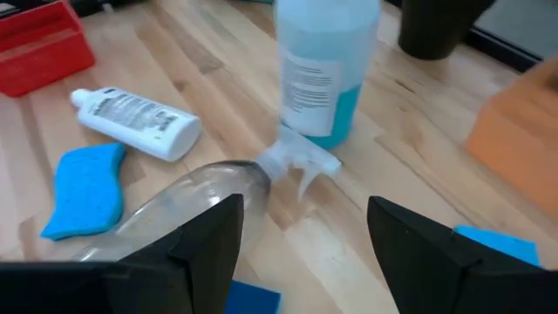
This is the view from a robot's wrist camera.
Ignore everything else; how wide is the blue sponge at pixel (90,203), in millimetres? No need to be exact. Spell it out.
Seventy-two millimetres
